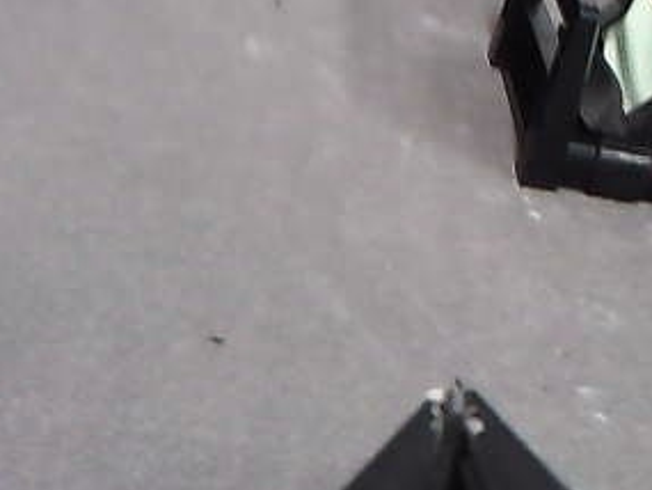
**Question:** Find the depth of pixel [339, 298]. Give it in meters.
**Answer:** approx. 0.337 m

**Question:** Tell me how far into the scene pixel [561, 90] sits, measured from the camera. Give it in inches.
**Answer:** approx. 15.6 in

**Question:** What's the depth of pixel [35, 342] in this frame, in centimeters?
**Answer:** approx. 29.8 cm

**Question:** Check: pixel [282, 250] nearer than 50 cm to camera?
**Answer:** yes

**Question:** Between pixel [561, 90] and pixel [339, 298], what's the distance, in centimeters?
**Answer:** approx. 13.1 cm

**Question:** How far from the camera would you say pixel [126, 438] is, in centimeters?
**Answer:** approx. 27.6 cm

